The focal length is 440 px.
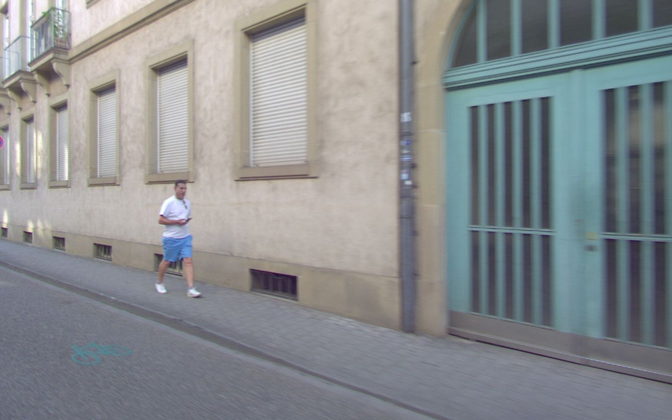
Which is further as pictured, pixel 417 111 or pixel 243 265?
pixel 243 265

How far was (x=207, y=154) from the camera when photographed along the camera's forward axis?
7.06 m

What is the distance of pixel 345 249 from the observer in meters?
5.35

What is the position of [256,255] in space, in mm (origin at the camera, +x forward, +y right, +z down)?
(6362, -1150, 642)

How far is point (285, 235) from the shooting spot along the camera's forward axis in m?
5.98

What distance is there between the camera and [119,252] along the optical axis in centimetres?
906

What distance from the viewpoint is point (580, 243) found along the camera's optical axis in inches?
164

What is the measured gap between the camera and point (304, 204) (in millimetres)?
5772

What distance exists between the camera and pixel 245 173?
21.6 feet

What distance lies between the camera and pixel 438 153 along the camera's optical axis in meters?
4.73

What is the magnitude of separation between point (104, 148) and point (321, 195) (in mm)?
6860

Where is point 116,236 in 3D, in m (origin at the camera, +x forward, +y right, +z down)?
(9.10, -4.65, 0.55)

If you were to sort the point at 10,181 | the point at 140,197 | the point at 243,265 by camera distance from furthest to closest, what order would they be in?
the point at 10,181 → the point at 140,197 → the point at 243,265

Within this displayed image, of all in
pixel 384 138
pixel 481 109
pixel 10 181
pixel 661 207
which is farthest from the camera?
pixel 10 181

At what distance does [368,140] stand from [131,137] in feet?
19.0

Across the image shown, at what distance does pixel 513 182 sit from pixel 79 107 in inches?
399

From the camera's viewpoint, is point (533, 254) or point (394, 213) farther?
point (394, 213)

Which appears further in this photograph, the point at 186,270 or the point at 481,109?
the point at 186,270

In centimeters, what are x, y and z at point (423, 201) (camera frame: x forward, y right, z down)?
(487, 94, -9)

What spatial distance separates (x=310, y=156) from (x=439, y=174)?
1887 mm

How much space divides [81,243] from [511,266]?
9.67m

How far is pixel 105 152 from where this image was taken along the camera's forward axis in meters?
9.75

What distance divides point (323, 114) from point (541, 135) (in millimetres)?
2466
